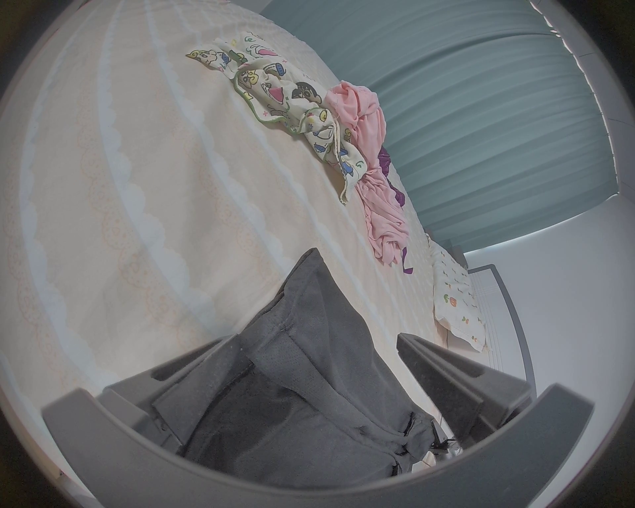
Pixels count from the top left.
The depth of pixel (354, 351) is 0.172 metres.
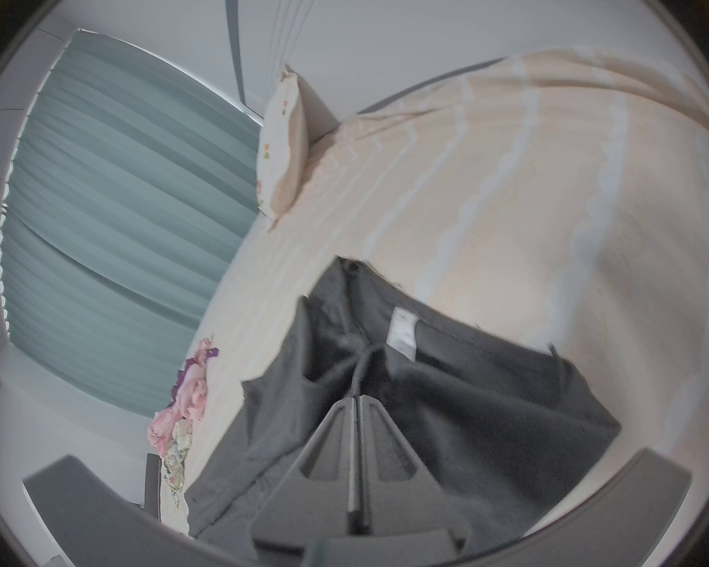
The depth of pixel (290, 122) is 0.434 metres.
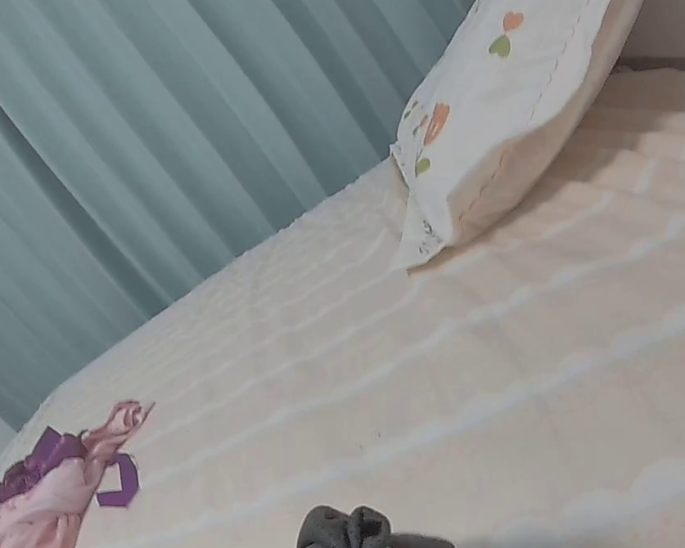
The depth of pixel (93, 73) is 1.294 metres.
